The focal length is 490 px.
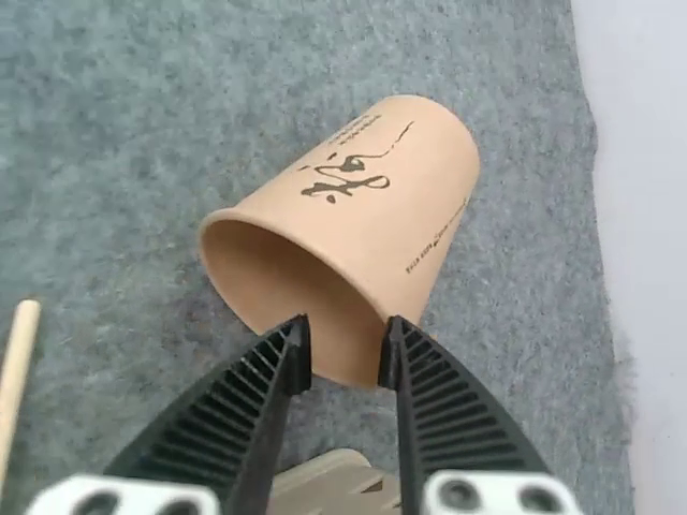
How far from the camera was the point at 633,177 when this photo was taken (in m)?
0.330

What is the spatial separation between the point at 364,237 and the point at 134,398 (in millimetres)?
97

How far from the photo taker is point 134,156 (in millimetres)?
177

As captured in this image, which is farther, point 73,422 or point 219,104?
point 219,104

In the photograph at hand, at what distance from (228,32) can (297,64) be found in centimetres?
3.4

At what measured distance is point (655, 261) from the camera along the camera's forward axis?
317 mm

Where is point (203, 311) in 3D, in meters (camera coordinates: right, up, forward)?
(-0.051, -0.023, 0.184)

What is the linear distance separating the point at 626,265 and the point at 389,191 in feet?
0.827

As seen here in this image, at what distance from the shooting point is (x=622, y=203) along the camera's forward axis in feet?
1.103

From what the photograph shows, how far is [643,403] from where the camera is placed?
0.325 metres

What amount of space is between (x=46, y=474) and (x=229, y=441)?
9.9 cm

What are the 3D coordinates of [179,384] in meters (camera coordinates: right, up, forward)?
(-0.057, -0.048, 0.175)

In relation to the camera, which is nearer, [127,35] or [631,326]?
[127,35]

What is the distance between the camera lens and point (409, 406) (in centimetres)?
9.7

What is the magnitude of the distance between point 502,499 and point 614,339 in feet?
1.029

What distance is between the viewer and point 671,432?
31.5cm

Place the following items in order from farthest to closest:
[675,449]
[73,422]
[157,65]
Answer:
1. [675,449]
2. [157,65]
3. [73,422]

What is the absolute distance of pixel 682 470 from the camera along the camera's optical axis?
31.2 cm

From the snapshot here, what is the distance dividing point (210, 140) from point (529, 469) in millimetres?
160

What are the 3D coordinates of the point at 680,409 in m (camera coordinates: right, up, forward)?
(0.218, -0.101, 0.311)

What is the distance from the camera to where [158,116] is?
0.600ft

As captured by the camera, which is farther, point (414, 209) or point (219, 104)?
point (219, 104)

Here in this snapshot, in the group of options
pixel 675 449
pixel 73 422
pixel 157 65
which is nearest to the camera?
pixel 73 422
